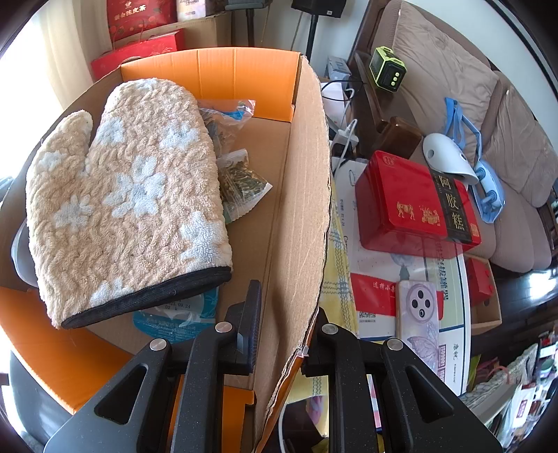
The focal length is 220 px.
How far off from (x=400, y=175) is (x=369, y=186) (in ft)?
0.153

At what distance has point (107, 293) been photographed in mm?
86

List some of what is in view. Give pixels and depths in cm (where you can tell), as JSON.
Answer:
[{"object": "phone", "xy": [420, 310], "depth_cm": 22.3}, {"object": "beige sofa", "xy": [453, 79]}, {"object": "beige oven mitt", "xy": [129, 201], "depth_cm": 12.1}, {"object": "blue-printed packet", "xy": [174, 324], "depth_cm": 13.0}, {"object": "red tin", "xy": [419, 205], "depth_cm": 22.1}, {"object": "orange cardboard box", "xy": [307, 194], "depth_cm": 11.0}]

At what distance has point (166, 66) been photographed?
17.8cm

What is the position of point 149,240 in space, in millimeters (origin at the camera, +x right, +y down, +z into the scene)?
(-74, 5, 113)

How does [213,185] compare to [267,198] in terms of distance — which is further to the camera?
[267,198]

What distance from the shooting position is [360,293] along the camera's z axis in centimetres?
24.1

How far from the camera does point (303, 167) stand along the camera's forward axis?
0.129 metres

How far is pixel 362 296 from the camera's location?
0.239 metres

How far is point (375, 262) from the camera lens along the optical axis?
262 millimetres

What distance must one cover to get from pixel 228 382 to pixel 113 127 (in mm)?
222

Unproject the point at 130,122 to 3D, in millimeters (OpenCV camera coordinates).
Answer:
(-120, -91, 134)

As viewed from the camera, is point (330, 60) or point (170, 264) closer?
point (170, 264)

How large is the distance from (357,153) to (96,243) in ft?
1.530

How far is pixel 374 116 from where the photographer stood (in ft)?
1.177

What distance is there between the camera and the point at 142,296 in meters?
0.095

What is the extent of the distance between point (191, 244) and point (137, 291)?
4.2 cm

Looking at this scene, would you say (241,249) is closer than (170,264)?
No
